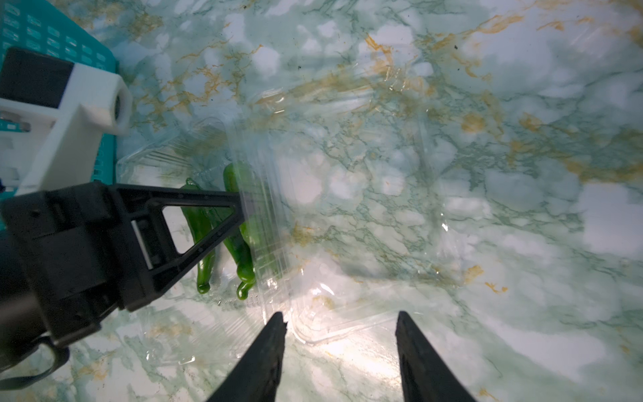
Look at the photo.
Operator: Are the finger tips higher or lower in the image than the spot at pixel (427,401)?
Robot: In the image, the finger tips appear higher than the spot at pixel (427,401).
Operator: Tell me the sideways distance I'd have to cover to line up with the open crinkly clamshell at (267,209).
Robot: Best guess: 6.3cm to the left.
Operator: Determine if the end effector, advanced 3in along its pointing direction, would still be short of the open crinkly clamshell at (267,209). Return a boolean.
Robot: True
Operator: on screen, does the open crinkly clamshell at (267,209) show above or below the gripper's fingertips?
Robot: The open crinkly clamshell at (267,209) appears above the gripper's fingertips in the frame.
